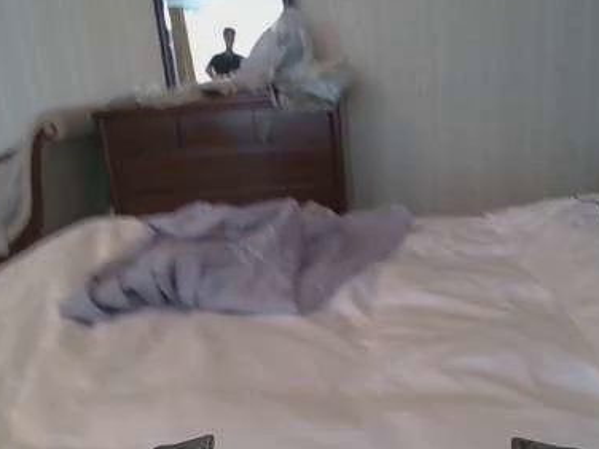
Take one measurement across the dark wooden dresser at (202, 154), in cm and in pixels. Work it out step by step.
True size ≈ 112.7 cm
Edge pixels: (106, 156), (342, 152)
Size in the image = √((342 − 106)² + (156 − 152)²) = 236 px
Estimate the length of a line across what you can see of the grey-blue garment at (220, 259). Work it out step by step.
True size ≈ 53.1 cm
Edge pixels: (106, 265), (394, 250)
Size in the image = √((394 − 106)² + (265 − 250)²) = 288 px
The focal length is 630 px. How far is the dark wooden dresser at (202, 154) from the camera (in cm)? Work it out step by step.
Distance from the camera = focal length × true size ÷ size in the image = 630 × 112.7 ÷ 236 = 300.9 cm
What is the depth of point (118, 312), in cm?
95.8
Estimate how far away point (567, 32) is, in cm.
303.5
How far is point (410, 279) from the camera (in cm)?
102.4
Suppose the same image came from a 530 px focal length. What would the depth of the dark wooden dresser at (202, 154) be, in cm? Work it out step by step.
Distance from the camera = focal length × true size ÷ size in the image = 530 × 112.7 ÷ 236 = 253.1 cm
